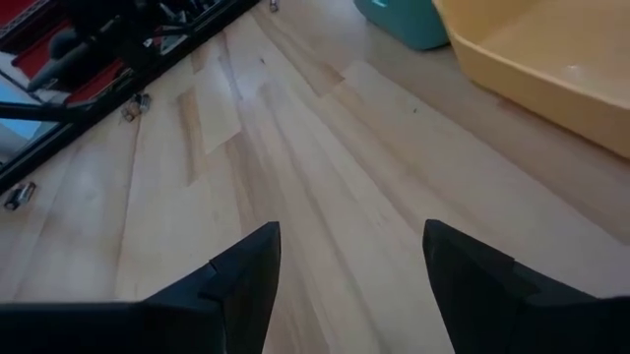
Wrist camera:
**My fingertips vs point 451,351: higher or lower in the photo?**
In the photo, the fingertips appear higher than point 451,351.

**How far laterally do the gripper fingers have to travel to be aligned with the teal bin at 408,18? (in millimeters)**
About 48 millimeters to the right, I think.

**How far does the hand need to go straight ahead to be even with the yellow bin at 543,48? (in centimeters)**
Still 9.5 centimeters.

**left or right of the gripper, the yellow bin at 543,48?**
Right!

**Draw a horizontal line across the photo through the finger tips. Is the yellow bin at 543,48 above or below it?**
The yellow bin at 543,48 appears above the finger tips in the photo.

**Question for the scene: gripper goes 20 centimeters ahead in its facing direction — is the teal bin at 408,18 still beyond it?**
no

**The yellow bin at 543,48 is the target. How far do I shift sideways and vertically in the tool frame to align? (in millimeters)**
The gripper should go 115 millimeters to the right and 61 millimeters up.

